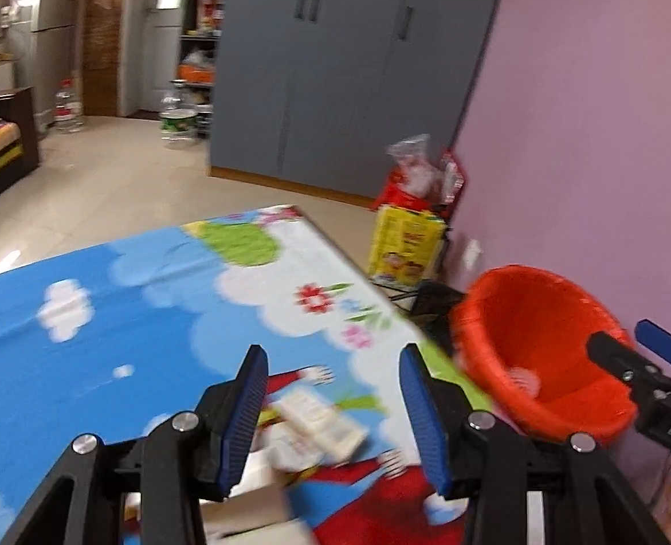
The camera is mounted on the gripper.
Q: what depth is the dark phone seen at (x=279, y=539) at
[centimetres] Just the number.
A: Not in view.
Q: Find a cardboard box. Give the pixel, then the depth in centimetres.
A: (x=261, y=532), 17.0 centimeters
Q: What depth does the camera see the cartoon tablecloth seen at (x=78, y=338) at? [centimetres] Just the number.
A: 26.1
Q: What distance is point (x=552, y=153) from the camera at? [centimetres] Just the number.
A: 72.4
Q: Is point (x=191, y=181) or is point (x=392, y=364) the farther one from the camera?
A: point (x=191, y=181)
